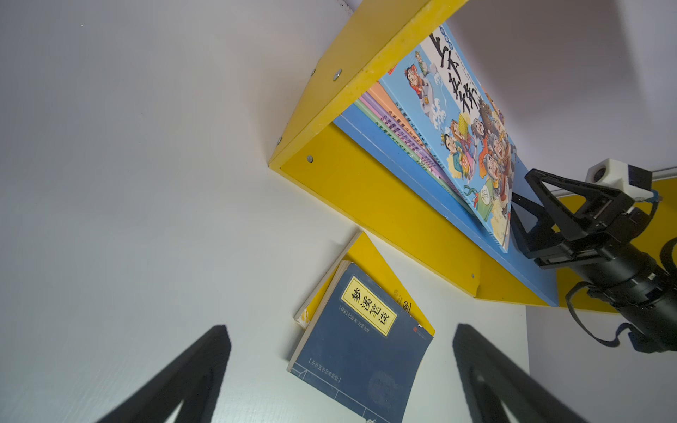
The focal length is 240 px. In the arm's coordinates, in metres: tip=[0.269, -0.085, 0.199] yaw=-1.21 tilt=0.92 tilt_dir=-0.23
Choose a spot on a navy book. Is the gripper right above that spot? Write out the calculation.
Navy book: at (361, 351)
Spot straight below the gripper: (231, 297)
Error right in the picture ≈ 0.158 m
Error up in the picture ≈ -0.069 m
Picture right, in the arm's axes = (cos(yaw), sin(yaw)) = (cos(-1.21), sin(-1.21)) = (0.353, -0.936)
Picture up, in the arm's axes = (-sin(yaw), cos(yaw)) = (0.936, 0.353)
Move = error right * picture right + error up * picture up = 0.158 * (0.353, -0.936) + (-0.069) * (0.936, 0.353) = (-0.009, -0.172) m
Target = tip + move = (0.269, -0.085) + (-0.009, -0.172) = (0.260, -0.257) m
Distance to move = sqrt((-0.009)^2 + (-0.172)^2) = 0.172 m
Lined up (within 0.02 m)? 0.172 >= 0.02, so no
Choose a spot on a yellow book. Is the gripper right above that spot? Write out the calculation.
Yellow book: at (369, 263)
Spot straight below the gripper: (231, 297)
Error right in the picture ≈ 0.184 m
Error up in the picture ≈ 0.033 m
Picture right, in the arm's axes = (cos(yaw), sin(yaw)) = (cos(-1.21), sin(-1.21)) = (0.353, -0.936)
Picture up, in the arm's axes = (-sin(yaw), cos(yaw)) = (0.936, 0.353)
Move = error right * picture right + error up * picture up = 0.184 * (0.353, -0.936) + 0.033 * (0.936, 0.353) = (0.096, -0.161) m
Target = tip + move = (0.269, -0.085) + (0.096, -0.161) = (0.365, -0.246) m
Distance to move = sqrt(0.096^2 + (-0.161)^2) = 0.187 m
Lined up (within 0.02 m)? 0.187 >= 0.02, so no
